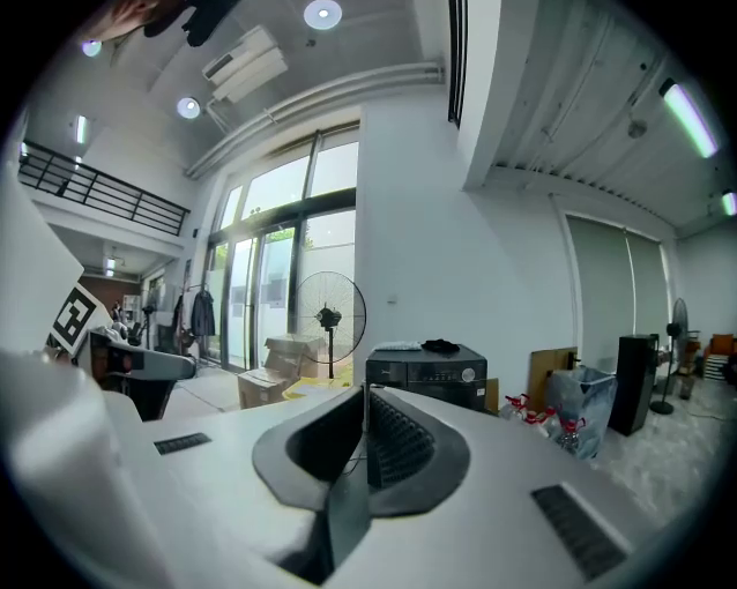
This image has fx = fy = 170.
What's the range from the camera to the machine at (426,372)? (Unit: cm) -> It's roughly 72.1cm from the lens.
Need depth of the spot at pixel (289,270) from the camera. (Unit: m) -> It's roughly 2.227m from the lens.
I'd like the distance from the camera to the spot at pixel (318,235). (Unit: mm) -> 2206mm.
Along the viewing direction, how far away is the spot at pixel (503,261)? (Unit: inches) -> I'd say 53.2in.
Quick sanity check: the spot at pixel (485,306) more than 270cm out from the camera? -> Nope.
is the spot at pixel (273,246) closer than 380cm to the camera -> Yep.
